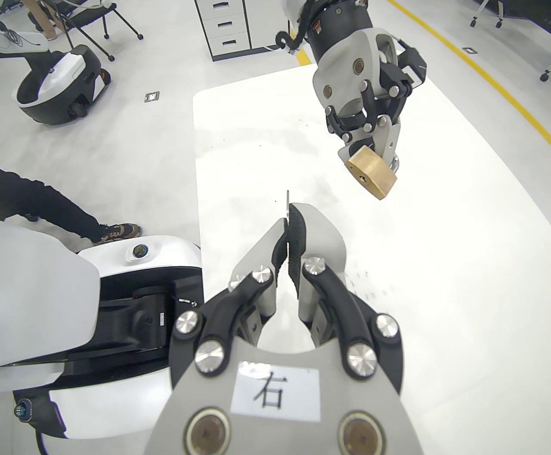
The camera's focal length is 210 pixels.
the drawer cabinet seen at x=225, y=26 → the lock seen at x=373, y=172 length: 227 centimetres.
width across the lock: 3 centimetres.
range to the lock: 18 centimetres.
longest side of the lock: 5 centimetres.
